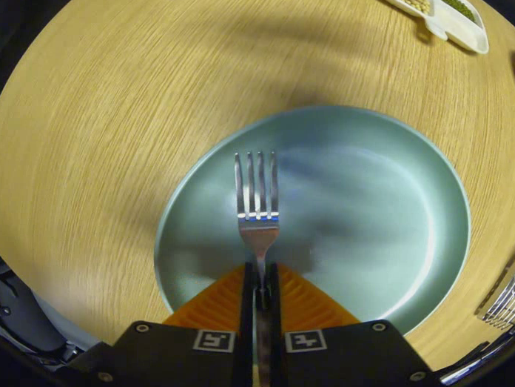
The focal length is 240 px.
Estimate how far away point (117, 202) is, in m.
0.156
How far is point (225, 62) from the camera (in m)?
0.165
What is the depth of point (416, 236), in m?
0.143
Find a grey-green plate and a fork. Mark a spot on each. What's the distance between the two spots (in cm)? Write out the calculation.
Grey-green plate: at (373, 238), depth ~ 14.6 cm
Fork: at (258, 216), depth ~ 13.5 cm
Offset in the image plane ~ 8.0 cm
Depth offset = 14.6 - 13.5 = 1.1 cm
Total distance = sqrt(offset in the image plane**2 + depth offset**2) = sqrt(8.0**2 + 1.1**2) = 8.1 cm
